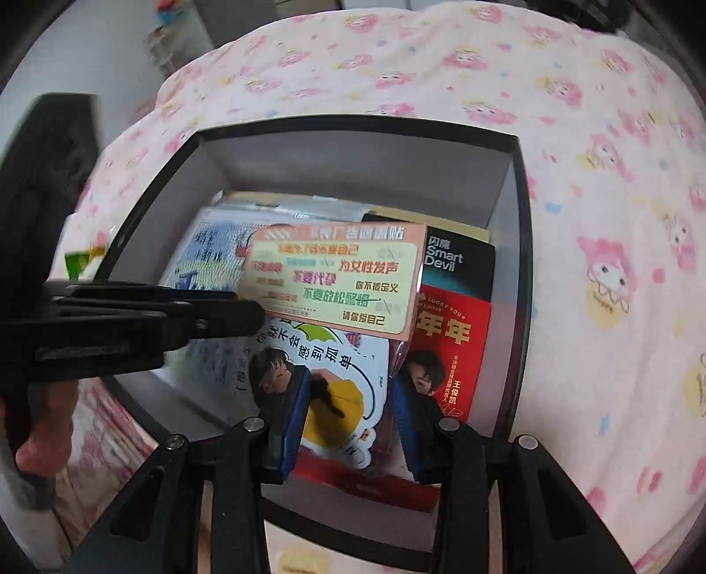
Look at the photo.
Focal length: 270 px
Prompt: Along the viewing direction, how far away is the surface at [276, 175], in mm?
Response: That's 244 mm.

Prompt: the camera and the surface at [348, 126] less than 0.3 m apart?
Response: yes

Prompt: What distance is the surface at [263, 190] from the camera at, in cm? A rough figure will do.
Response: Maybe 27 cm.

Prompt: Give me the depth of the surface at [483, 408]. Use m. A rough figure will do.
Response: Depth: 0.11 m.

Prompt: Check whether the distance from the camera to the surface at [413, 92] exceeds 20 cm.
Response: yes

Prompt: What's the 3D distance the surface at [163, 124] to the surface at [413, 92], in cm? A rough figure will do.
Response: About 63 cm.

